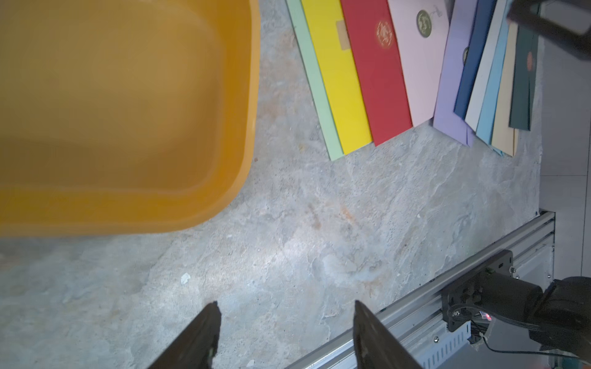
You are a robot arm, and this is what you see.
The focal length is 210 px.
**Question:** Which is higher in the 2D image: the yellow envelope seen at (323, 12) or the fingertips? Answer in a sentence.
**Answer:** In the 2D image, the yellow envelope seen at (323, 12) appears higher than the fingertips.

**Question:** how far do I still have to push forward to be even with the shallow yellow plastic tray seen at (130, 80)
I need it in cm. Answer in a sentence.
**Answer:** Measured along the approach axis, the fingertips are short of the shallow yellow plastic tray by 10.8 cm.

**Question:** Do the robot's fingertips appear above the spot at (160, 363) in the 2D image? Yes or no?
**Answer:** Yes.

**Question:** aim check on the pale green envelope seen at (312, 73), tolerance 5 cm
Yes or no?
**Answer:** no

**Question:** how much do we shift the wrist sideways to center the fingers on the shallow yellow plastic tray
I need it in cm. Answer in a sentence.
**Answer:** The side-to-side move that centers the gripper on the shallow yellow plastic tray is 11.6 cm left.

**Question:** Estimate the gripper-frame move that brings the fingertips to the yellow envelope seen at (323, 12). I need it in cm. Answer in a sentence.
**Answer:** The arm brings its fingertips to the yellow envelope seen at (323, 12) by translating the gripper 3.6 cm right, 14.6 cm up and 20.2 cm forward.

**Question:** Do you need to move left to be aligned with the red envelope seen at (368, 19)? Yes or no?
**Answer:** no

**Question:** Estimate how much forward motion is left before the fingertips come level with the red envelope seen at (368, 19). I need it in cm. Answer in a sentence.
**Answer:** Along the tool axis, the red envelope seen at (368, 19) sits beyond the tool tip by 22.6 cm.

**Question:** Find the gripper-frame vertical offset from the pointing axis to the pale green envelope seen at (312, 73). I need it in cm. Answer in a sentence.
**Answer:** The TCP, moving up or down in the gripper's frame to center on the pale green envelope seen at (312, 73), needs to go 9.4 cm up.

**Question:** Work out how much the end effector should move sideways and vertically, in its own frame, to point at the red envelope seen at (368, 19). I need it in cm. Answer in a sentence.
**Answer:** The sideways and vertical offset from the gripper's axis to the red envelope seen at (368, 19) is 9.0 cm right and 14.5 cm up.

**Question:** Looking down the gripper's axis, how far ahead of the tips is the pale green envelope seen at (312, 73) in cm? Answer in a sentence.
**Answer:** The along-axis distance from the fingertips to the pale green envelope seen at (312, 73) works out to 17.7 cm.

